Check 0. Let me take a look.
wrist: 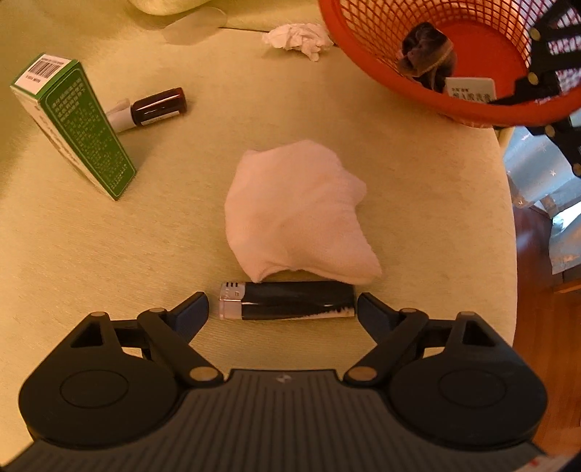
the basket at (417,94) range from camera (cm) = 13
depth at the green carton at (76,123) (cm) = 10
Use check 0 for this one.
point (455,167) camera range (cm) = 21
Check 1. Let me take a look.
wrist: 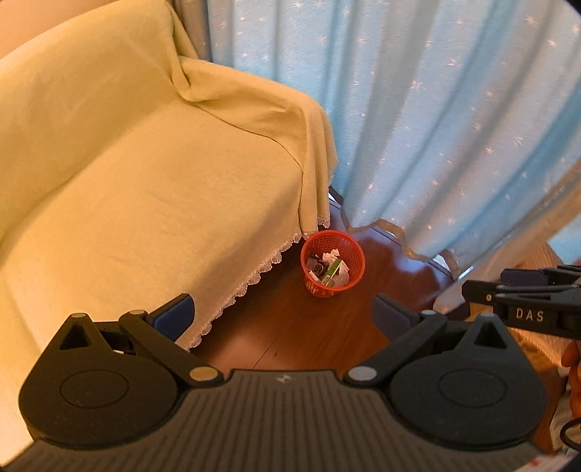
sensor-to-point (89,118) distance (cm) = 59
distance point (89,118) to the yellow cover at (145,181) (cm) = 29
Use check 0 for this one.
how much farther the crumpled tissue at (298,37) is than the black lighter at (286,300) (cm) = 9
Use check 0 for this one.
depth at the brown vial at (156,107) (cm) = 19
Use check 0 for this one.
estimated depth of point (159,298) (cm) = 15
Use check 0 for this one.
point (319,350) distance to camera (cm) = 15
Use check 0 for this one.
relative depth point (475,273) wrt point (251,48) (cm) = -7
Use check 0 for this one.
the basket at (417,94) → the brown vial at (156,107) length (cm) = 20
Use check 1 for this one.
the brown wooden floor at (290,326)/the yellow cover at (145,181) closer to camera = yellow cover
